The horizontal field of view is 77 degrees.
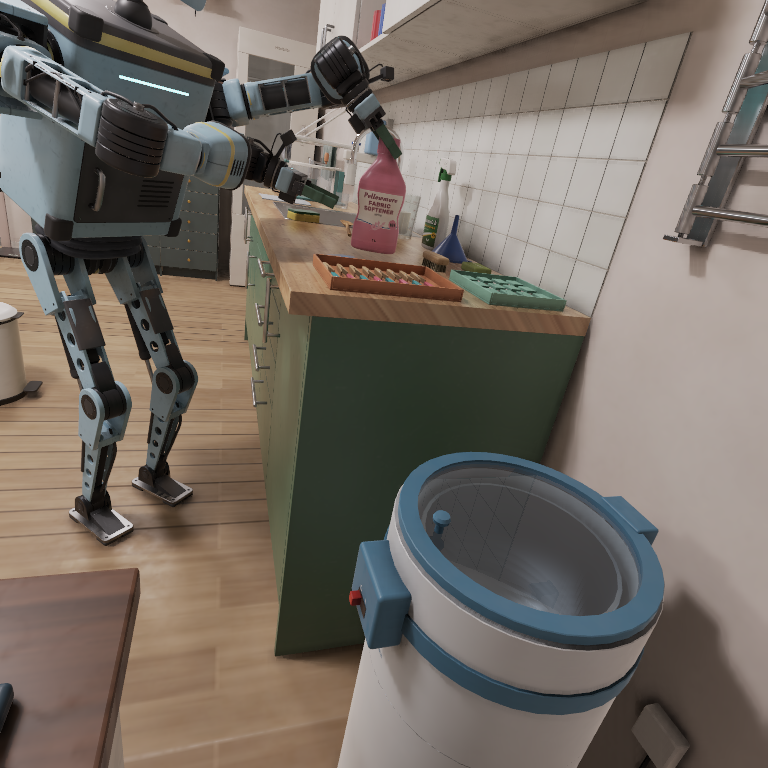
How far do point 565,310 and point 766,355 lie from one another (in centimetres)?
39.8

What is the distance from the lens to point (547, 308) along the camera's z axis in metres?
1.001

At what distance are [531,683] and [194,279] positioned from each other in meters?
4.210

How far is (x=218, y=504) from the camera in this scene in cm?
164.0

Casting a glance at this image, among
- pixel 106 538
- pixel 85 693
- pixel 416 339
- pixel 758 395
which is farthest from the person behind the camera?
pixel 106 538

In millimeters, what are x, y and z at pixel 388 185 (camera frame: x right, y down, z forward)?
(10, -453, 1102)

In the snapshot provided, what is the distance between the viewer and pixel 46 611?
1.111 ft

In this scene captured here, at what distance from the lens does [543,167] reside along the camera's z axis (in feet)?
3.826

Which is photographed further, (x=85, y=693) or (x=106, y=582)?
(x=106, y=582)

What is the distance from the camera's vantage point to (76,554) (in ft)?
4.456

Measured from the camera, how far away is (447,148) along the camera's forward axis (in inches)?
65.83

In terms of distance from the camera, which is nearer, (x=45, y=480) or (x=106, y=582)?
(x=106, y=582)

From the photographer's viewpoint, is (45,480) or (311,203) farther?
(311,203)

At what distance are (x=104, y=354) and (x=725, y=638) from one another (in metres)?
1.418

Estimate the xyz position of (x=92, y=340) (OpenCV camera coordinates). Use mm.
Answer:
(-739, -110, 1225)

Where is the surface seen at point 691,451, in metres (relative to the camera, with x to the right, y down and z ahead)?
(0.501, 0.110, 0.787)

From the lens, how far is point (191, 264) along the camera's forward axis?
4.077m

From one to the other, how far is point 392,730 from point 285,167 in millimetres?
1044

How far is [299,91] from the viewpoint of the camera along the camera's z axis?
1.271 meters

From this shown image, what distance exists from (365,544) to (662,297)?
0.661m

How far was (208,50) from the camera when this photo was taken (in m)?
3.870

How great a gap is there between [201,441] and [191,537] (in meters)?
0.553

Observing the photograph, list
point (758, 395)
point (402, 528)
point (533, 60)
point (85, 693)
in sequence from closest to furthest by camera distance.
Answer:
point (85, 693) → point (402, 528) → point (758, 395) → point (533, 60)
